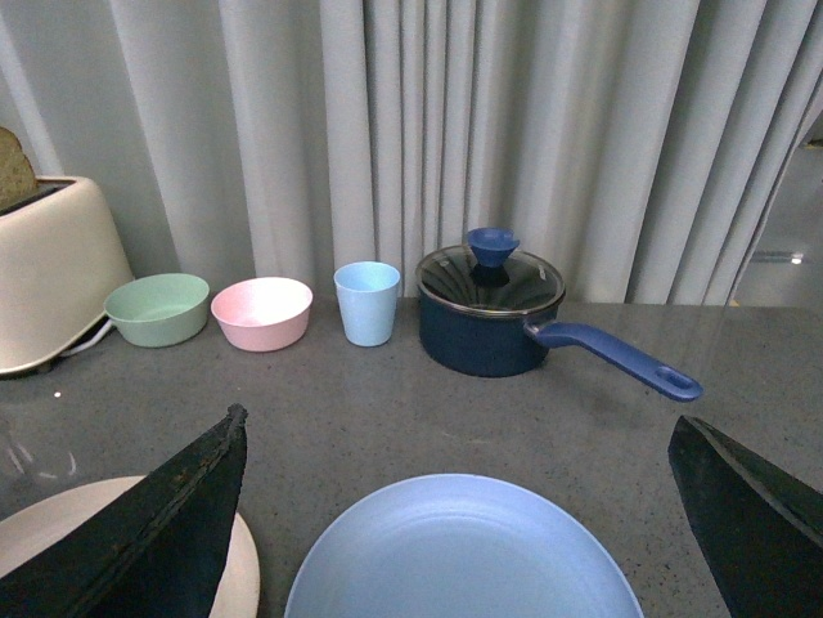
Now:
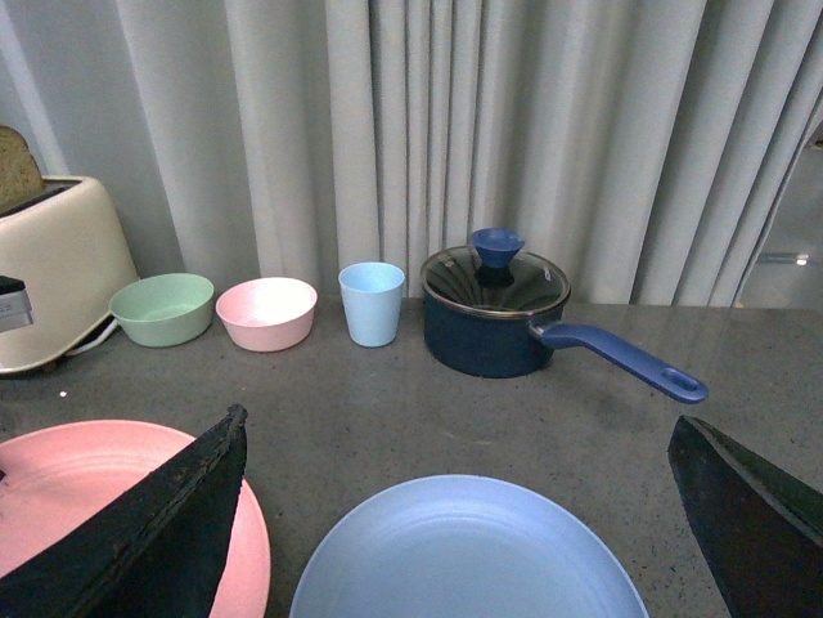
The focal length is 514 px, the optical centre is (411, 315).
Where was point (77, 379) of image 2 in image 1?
[72, 379]
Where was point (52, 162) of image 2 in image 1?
[45, 163]
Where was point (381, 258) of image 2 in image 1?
[376, 257]
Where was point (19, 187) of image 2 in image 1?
[13, 187]
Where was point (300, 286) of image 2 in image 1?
[296, 286]
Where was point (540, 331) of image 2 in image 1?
[535, 330]
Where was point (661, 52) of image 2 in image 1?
[655, 51]
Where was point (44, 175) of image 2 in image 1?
[38, 175]
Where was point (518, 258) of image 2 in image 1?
[513, 257]
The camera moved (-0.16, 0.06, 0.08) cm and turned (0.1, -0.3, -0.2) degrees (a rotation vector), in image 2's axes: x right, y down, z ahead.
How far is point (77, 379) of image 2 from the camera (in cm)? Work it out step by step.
Match in image 1: (72, 379)
Lens distortion: small
With the camera's turn undone = (72, 379) rotated by (-0.1, 0.3, 0.2) degrees = (76, 379)
Shift in x = 76 − 77 = -1 px, too small to triangulate
Depth by eye ≈ 54.2 cm
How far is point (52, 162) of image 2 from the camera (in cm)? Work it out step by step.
Match in image 1: (45, 163)
Lens distortion: small
With the camera's turn undone = (45, 163) rotated by (-0.1, 0.3, 0.2) degrees = (50, 163)
Shift in x = 50 − 52 = -2 px, too small to triangulate
Depth by eye ≈ 62.2 cm
